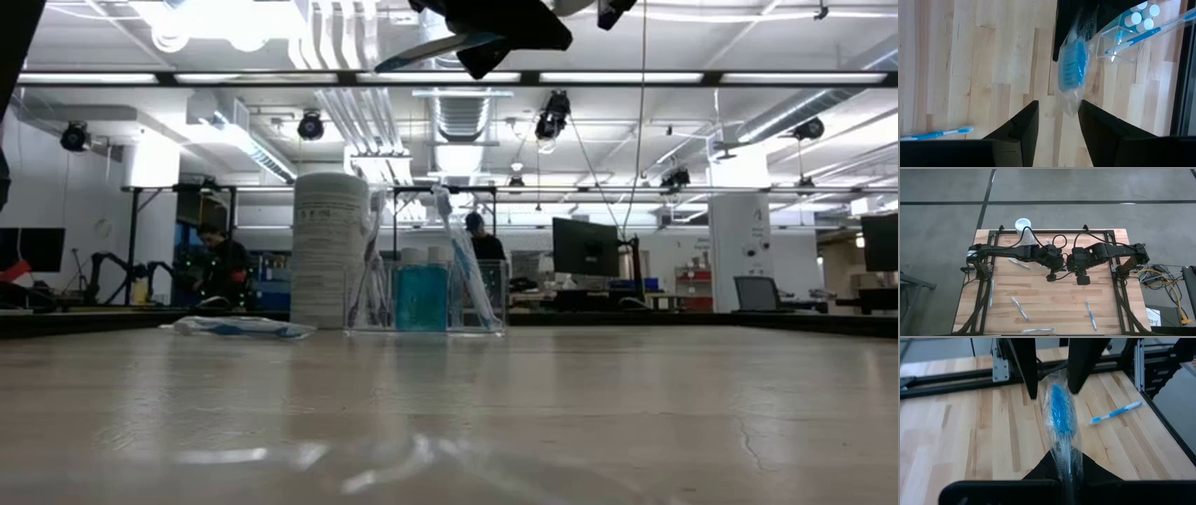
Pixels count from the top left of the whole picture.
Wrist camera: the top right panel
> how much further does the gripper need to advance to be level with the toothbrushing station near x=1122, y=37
about 25 cm
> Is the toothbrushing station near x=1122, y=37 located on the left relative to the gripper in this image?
no
